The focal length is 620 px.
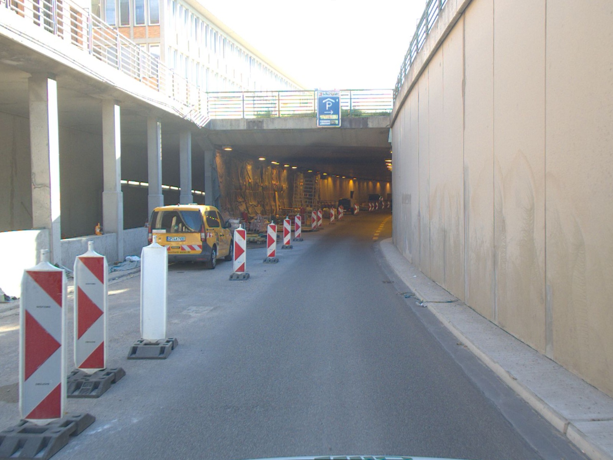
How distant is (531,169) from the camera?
6987 mm

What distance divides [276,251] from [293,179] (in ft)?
106

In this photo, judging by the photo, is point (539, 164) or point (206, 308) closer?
point (539, 164)

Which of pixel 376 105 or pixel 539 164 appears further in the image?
pixel 376 105

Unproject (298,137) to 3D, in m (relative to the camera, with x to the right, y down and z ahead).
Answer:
(-0.39, -4.23, 29.59)

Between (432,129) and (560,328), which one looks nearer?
(560,328)

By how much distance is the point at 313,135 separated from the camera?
29378 mm

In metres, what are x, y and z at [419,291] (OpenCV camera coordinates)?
(2.31, 1.20, 12.62)

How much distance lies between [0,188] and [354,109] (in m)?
16.9

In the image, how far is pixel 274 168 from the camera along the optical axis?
4785 cm

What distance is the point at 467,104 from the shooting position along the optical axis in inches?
405

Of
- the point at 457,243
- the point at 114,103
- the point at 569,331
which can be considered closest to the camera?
the point at 569,331

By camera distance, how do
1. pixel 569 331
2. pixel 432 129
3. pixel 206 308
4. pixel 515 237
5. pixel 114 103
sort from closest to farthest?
pixel 569 331 < pixel 515 237 < pixel 206 308 < pixel 432 129 < pixel 114 103

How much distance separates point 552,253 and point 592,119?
1568mm

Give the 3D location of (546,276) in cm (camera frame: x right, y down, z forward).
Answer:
(262, 48, 664)

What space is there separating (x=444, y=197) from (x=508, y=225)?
4685 millimetres

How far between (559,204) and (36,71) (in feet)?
40.2

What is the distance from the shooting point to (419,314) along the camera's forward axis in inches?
396

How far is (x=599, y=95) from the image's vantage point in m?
5.26

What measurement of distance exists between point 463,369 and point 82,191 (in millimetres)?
24003

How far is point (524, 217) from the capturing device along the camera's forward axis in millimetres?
7317

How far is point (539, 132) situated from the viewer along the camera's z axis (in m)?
6.77

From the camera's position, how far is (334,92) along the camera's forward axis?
28.0 m
